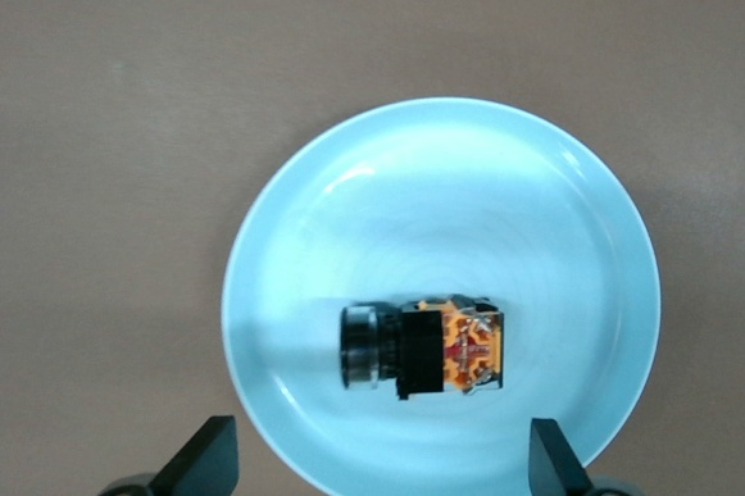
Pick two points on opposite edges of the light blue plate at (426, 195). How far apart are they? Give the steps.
True span ≈ 18.5 cm
Opposite edges: (255, 426), (624, 191)
Span in the image = √((624 − 255)² + (426 − 191)²) = 437 px
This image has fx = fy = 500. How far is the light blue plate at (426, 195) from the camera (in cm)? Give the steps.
Distance = focal length × true span ÷ span in the image = 500 × 18.5 ÷ 437 = 21.2 cm
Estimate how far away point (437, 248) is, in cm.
22.0
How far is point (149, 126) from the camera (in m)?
0.212
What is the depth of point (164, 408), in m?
0.232
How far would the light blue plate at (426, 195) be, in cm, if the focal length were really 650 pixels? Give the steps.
Distance = focal length × true span ÷ span in the image = 650 × 18.5 ÷ 437 = 27.5 cm
